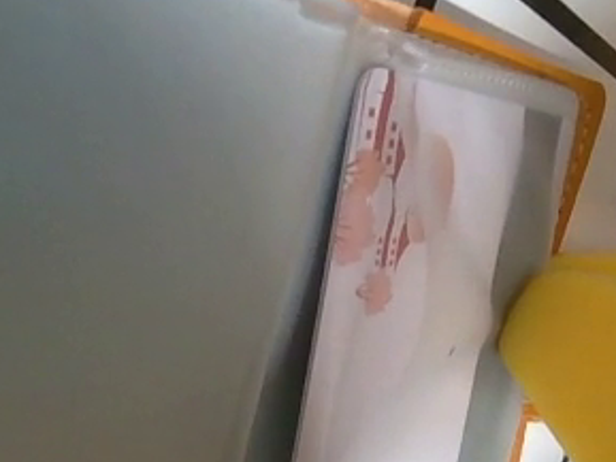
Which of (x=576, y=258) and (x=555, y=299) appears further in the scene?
(x=576, y=258)

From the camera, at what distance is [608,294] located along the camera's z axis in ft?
0.365

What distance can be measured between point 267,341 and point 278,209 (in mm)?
15

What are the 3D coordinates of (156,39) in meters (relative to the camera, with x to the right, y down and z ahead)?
(-0.013, -0.016, 0.072)

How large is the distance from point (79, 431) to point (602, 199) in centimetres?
11.6

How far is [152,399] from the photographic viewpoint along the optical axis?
0.082 m

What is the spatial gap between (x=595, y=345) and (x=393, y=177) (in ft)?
0.125

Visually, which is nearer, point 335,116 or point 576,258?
point 335,116

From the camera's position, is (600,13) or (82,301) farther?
(600,13)

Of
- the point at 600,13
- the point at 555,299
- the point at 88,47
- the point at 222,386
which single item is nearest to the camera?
the point at 88,47

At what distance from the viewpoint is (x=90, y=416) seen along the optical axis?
0.252 ft

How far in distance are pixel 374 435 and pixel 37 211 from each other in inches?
2.23

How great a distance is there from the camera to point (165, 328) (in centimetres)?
8.1

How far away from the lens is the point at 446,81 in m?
0.102

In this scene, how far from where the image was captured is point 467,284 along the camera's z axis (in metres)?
0.117

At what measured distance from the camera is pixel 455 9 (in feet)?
0.359

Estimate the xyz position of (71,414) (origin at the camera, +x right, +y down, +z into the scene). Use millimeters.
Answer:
(-21, 17, 75)

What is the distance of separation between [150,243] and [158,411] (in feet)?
0.058

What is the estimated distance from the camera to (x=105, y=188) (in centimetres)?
7.2

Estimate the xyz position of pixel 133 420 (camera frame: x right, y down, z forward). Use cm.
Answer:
(-1.7, 1.8, 8.1)

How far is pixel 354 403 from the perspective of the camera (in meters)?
0.102

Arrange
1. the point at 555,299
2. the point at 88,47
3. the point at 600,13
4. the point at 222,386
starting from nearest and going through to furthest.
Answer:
the point at 88,47, the point at 222,386, the point at 555,299, the point at 600,13

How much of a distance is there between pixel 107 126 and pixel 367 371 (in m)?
0.047
